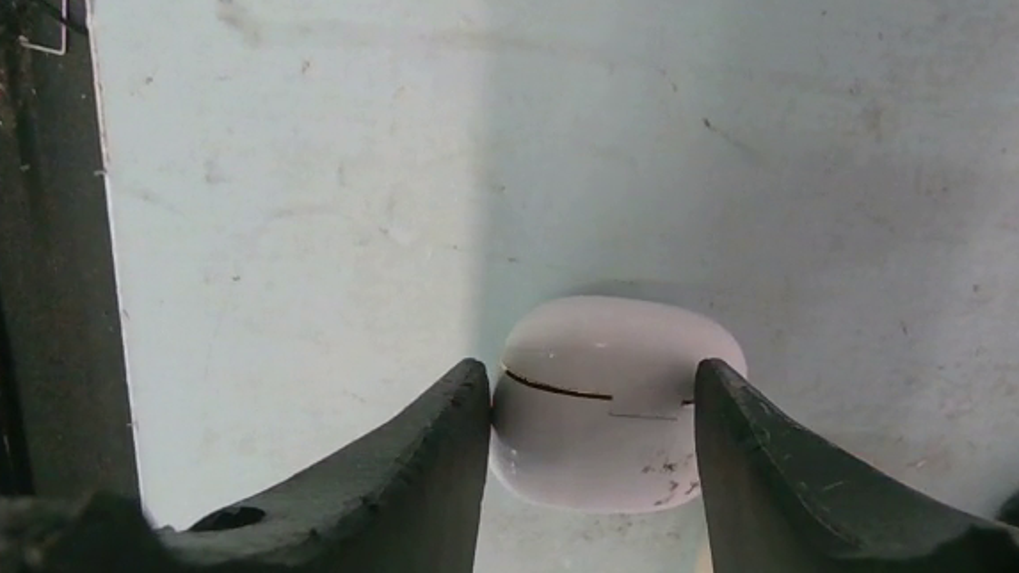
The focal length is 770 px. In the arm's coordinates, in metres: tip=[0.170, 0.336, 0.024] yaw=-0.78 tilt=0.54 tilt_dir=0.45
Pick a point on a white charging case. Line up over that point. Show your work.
White charging case: pixel (593, 445)
Spot straight below the gripper: (587, 374)
Offset right in the picture ≈ 0.000 m
Offset up in the picture ≈ -0.014 m
Picture right, in the arm's axes = (cos(yaw), sin(yaw)) = (cos(-0.78), sin(-0.78)) = (0.711, -0.703)
Picture up, in the arm's axes = (-sin(yaw), cos(yaw)) = (0.703, 0.711)
Move = offset right * picture right + offset up * picture up = 0.000 * (0.711, -0.703) + (-0.014) * (0.703, 0.711) = (-0.010, -0.010) m
New position = tip + move = (0.170, 0.336) + (-0.010, -0.010) = (0.160, 0.326) m
Distance to move = sqrt((-0.010)^2 + (-0.010)^2) = 0.014 m
Already lined up (within 0.02 m)? 0.014 < 0.02, so yes
